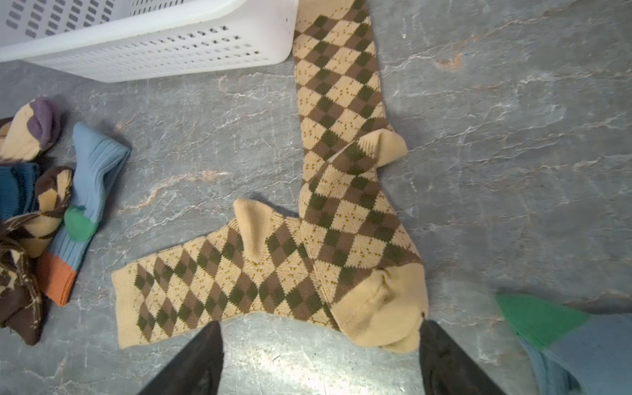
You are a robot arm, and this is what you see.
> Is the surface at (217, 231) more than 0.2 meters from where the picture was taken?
yep
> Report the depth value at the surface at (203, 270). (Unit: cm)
25.0 centimeters
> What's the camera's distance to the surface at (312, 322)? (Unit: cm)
20.1 centimeters
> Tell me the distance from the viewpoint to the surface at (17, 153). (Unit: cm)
36.2 centimeters
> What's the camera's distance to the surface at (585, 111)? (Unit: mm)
169 millimeters
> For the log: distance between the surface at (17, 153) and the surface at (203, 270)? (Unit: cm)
34.6 centimeters
